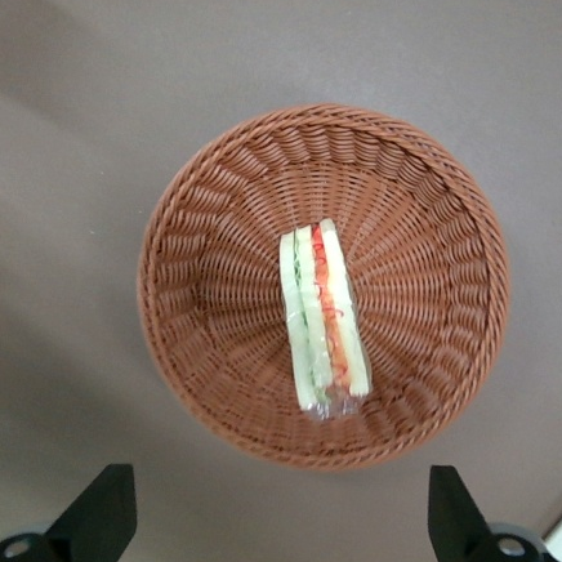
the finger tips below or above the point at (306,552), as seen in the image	above
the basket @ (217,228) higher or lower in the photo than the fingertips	higher
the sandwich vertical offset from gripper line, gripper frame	up 11 millimetres
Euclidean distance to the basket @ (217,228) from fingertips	304 millimetres
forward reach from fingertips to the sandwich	195 millimetres
